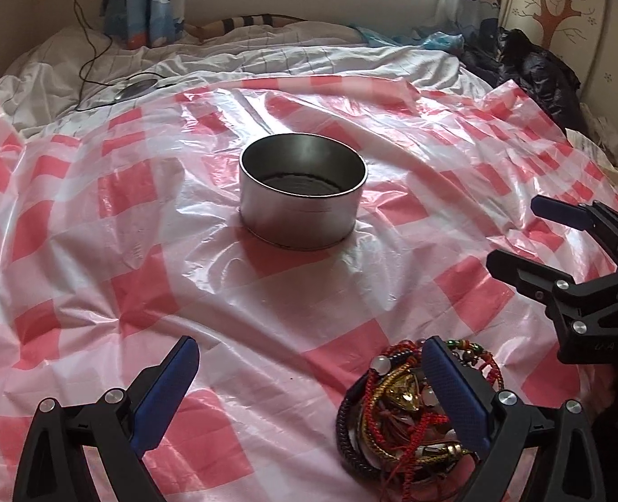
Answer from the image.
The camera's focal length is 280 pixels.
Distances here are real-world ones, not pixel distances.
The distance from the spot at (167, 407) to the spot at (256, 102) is 394mm.
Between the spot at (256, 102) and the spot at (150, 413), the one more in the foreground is the spot at (150, 413).
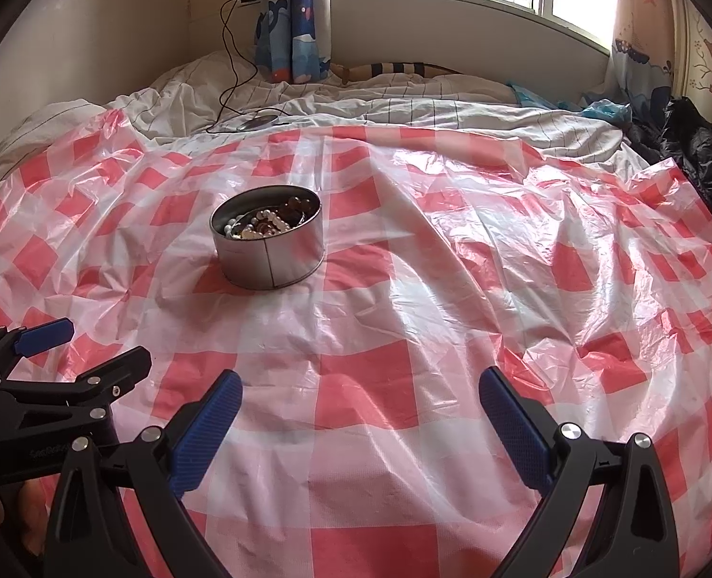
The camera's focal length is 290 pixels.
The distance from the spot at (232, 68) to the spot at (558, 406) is 1033mm.
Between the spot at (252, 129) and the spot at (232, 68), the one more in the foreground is the spot at (252, 129).
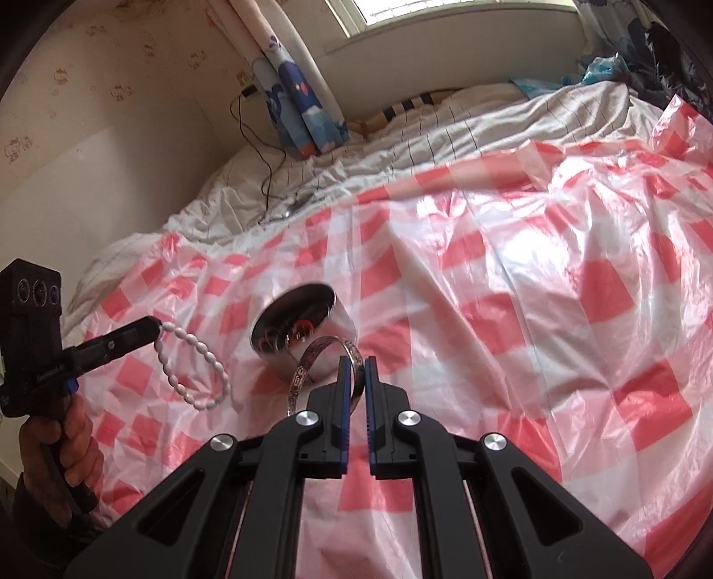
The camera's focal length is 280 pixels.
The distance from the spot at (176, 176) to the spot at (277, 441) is 1169mm.
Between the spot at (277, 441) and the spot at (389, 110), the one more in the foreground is the spot at (277, 441).
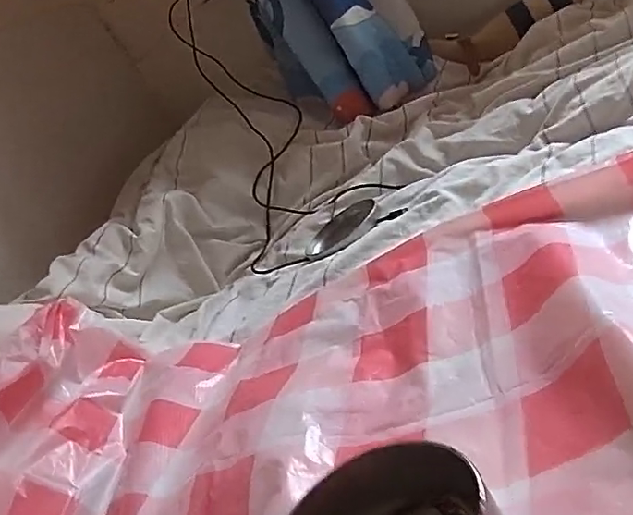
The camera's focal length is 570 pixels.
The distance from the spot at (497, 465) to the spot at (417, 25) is 808mm.
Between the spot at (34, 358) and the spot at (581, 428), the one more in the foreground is the spot at (581, 428).
